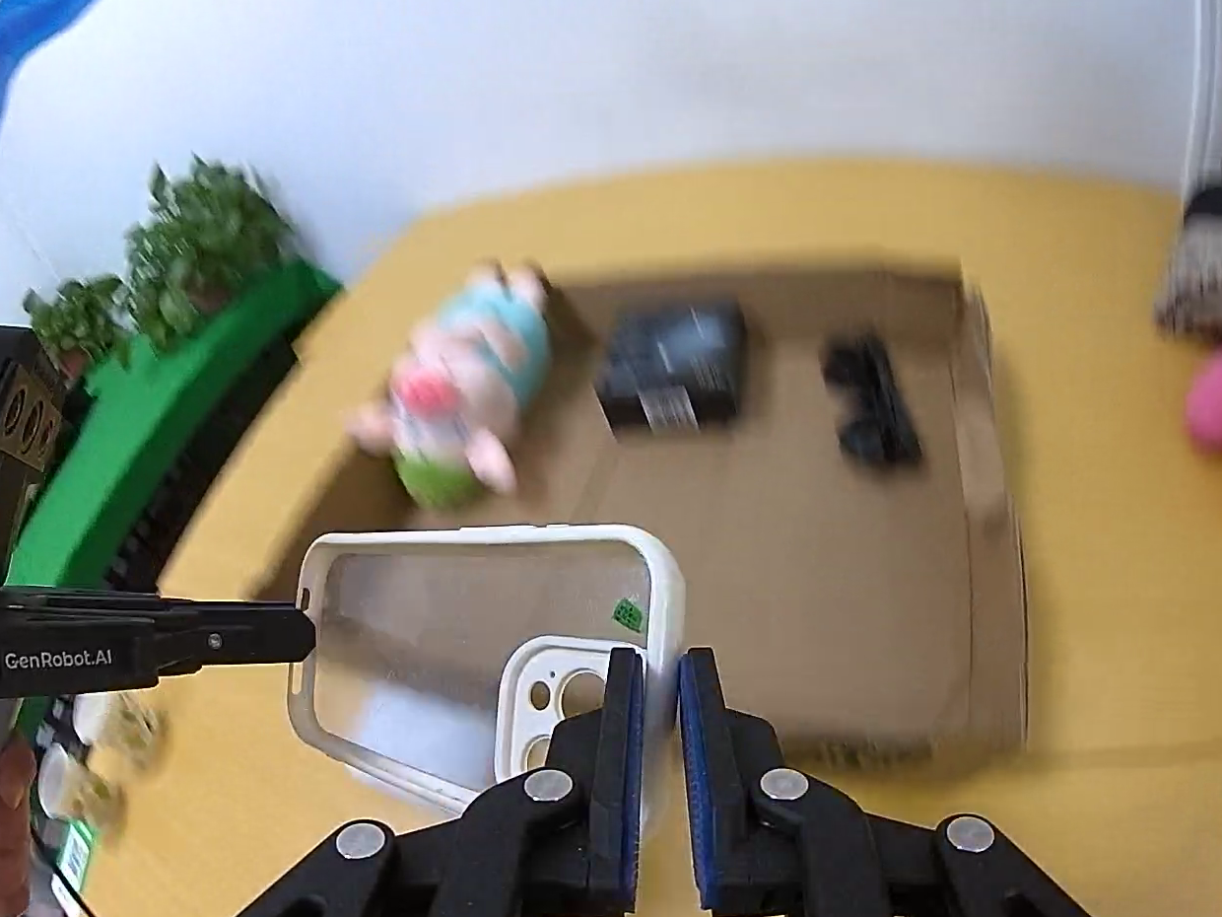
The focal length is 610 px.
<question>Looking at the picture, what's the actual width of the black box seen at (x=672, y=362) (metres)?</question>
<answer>0.106 m</answer>
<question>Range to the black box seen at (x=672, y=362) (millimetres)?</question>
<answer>431 mm</answer>
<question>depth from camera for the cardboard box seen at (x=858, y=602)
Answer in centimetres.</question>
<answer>33.3 cm</answer>
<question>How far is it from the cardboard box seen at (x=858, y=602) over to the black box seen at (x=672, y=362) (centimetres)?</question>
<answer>21.5 cm</answer>
